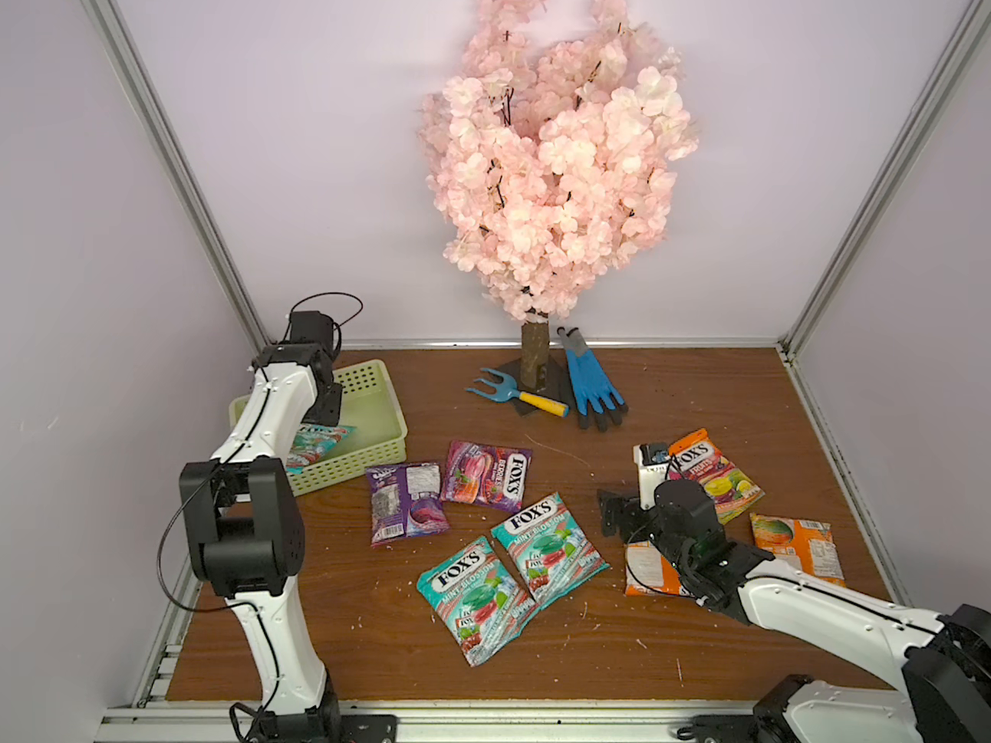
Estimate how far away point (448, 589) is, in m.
0.867
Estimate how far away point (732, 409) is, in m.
1.126
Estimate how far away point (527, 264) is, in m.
0.782
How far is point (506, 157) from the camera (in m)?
0.680
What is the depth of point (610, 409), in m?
1.090
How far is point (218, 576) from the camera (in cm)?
53.9
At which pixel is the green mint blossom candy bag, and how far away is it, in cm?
(550, 553), 90.8 cm
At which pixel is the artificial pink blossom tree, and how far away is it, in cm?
(556, 146), 66.2 cm
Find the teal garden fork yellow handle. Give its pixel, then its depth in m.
(502, 394), 1.135 m
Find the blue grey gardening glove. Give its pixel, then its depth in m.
(593, 396), 1.115 m
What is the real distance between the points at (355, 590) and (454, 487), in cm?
23.1
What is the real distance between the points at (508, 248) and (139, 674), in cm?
85.7
